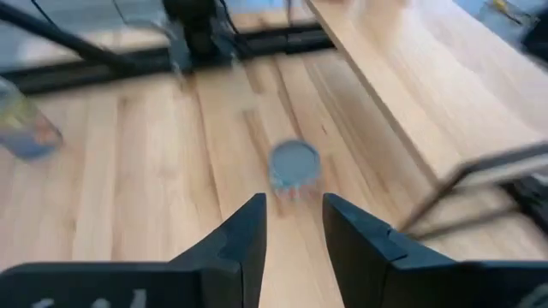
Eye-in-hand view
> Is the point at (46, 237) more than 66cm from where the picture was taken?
no
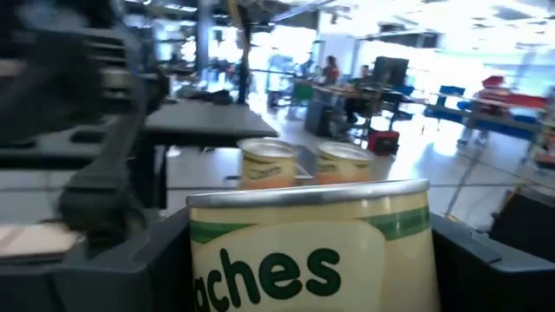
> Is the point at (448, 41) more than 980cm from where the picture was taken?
no
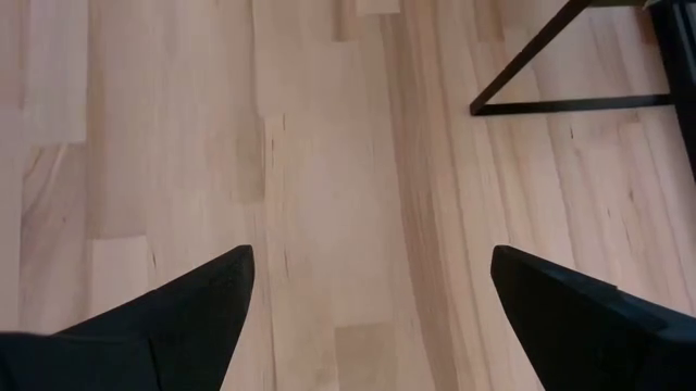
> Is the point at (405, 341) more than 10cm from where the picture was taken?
yes
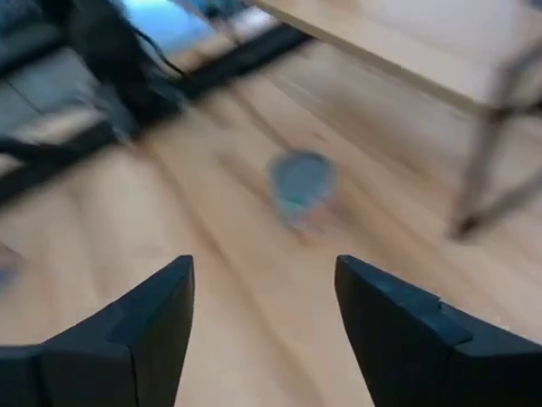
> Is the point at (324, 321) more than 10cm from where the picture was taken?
yes
